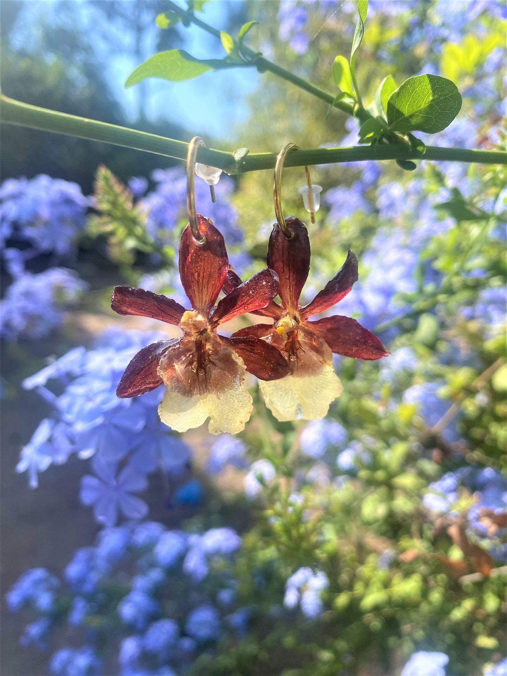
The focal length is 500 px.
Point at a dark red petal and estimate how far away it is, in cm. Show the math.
Position in the image: (203, 265)
Edge pixels: (203, 216), (203, 315)
Size in the image = 315 - 216 = 99 px
Physical size ~ 1.9 cm
Depth = focal length * physical size / size in the image = 500 * 1.9 / 99 = 9.6 cm
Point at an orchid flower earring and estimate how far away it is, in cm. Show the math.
Position in the image: (201, 346)
Edge pixels: (197, 137), (213, 433)
Size in the image = sqrt((213 - 197)**2 + (433 - 137)**2) = 296 px
Physical size ~ 5.6 cm
Depth = focal length * physical size / size in the image = 500 * 5.6 / 296 = 9.5 cm
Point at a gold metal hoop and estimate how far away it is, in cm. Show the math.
Position in the image: (192, 188)
Edge pixels: (192, 138), (196, 242)
Size in the image = sqrt((196 - 192)**2 + (242 - 138)**2) = 104 px
Physical size ~ 1.8 cm
Depth = focal length * physical size / size in the image = 500 * 1.8 / 104 = 8.7 cm
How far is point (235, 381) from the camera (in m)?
0.09
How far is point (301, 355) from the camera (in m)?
0.10
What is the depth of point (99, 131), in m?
0.09
